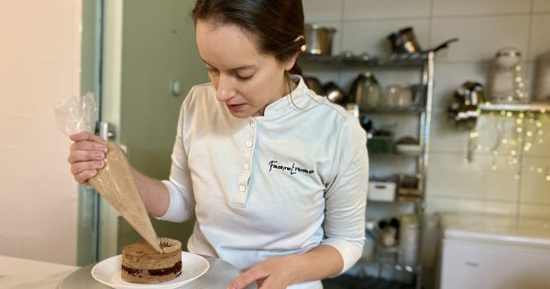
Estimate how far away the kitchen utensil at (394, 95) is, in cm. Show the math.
Endpoints: (393, 84), (393, 106)
True span ≈ 11.6 cm
Span in the image = 106 − 84 = 22 px
Focal length ≈ 450 px
Depth = focal length × true span ÷ span in the image = 450 × 11.6 ÷ 22 = 237.3 cm
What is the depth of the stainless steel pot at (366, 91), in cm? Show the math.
Endpoints: (365, 71), (365, 107)
True span ≈ 18.9 cm
Span in the image = 107 − 71 = 36 px
Depth = focal length × true span ÷ span in the image = 450 × 18.9 ÷ 36 = 236.2 cm
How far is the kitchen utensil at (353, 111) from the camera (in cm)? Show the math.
Endpoints: (345, 105), (359, 115)
True span ≈ 8.6 cm
Span in the image = √((359 − 345)² + (115 − 105)²) = 17 px
Depth = focal length × true span ÷ span in the image = 450 × 8.6 ÷ 17 = 227.6 cm
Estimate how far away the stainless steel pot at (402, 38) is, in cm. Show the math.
Endpoints: (391, 50), (418, 41)
True span ≈ 14.0 cm
Span in the image = √((418 − 391)² + (50 − 41)²) = 28 px
Depth = focal length × true span ÷ span in the image = 450 × 14.0 ÷ 28 = 225.0 cm
